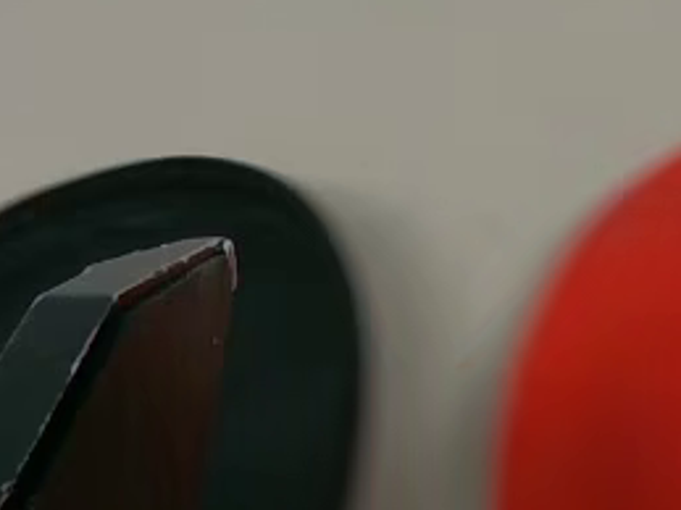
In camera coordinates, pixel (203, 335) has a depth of 9.6cm.
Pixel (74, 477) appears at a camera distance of 6.9cm.
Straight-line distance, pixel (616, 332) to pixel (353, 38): 15.5cm.
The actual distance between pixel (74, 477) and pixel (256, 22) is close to 29.1cm.
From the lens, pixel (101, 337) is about 7.5cm away.
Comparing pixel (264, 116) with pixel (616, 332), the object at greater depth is pixel (264, 116).
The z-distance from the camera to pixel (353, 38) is 32.0cm.
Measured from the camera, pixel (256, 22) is 34.4cm away.
